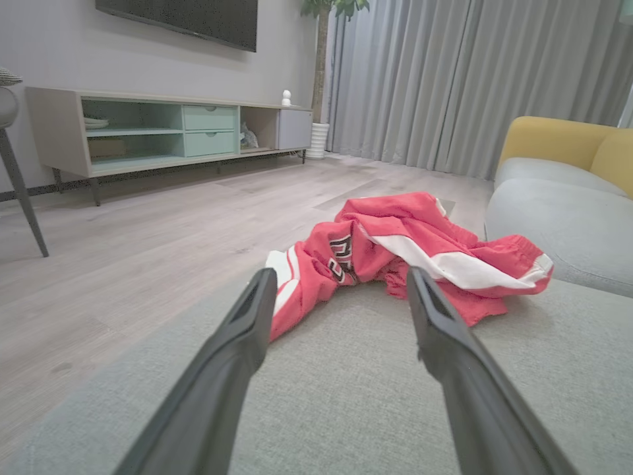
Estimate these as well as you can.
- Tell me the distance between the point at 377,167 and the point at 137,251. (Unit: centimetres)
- 264.3 cm
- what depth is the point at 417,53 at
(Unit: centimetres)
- 336.5 cm
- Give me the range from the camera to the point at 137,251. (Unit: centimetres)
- 122.2 cm
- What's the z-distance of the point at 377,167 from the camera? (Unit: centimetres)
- 338.4 cm
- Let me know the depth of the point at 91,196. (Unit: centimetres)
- 174.5 cm
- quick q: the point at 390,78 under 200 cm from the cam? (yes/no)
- no
